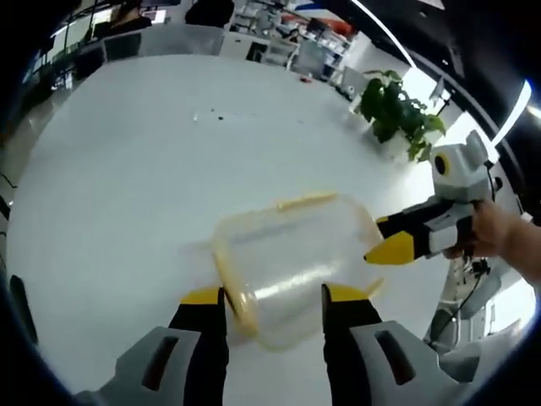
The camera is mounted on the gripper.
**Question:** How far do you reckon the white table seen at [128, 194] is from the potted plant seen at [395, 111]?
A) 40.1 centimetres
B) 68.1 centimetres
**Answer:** B

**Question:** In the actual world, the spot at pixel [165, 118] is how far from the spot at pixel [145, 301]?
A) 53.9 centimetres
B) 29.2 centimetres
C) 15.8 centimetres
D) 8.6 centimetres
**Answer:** B

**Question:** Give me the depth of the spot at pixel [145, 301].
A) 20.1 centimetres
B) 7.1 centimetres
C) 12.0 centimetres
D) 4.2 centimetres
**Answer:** C

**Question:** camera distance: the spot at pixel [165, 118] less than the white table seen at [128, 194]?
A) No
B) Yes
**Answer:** A

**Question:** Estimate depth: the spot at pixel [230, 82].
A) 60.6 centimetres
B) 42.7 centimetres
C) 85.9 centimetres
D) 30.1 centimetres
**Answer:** B

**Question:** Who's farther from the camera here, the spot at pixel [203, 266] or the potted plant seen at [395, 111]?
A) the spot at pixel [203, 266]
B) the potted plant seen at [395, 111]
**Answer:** B

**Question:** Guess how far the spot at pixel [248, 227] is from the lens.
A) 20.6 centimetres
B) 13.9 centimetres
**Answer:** A

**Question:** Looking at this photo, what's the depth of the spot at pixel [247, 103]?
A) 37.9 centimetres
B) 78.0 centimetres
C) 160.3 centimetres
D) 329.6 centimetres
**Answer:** A

